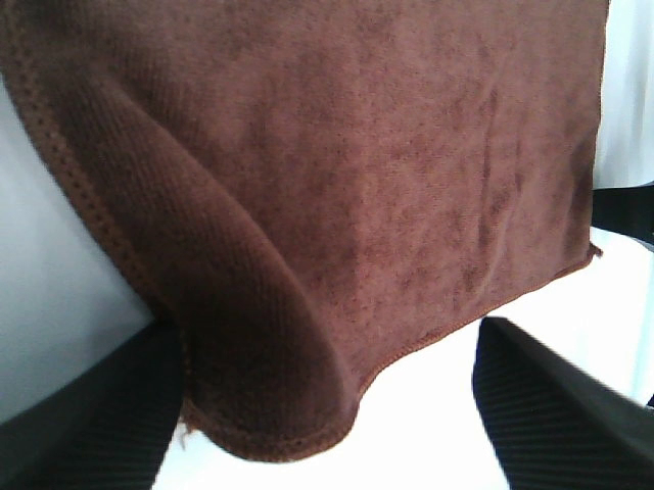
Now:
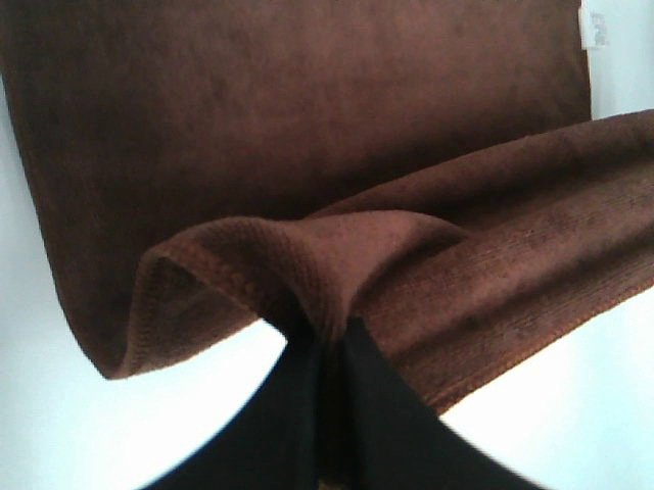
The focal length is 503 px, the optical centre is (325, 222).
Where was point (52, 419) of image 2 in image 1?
out of view
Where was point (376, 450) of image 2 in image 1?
on the gripper
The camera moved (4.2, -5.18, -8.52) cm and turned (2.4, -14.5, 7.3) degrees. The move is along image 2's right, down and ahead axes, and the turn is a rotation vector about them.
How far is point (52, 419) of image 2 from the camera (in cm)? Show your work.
Match in image 1: out of view, so can't triangulate
Depth ~ 17.9 cm
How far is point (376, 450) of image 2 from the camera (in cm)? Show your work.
Match in image 1: it moves with the camera, so can't triangulate
Depth ~ 6.7 cm
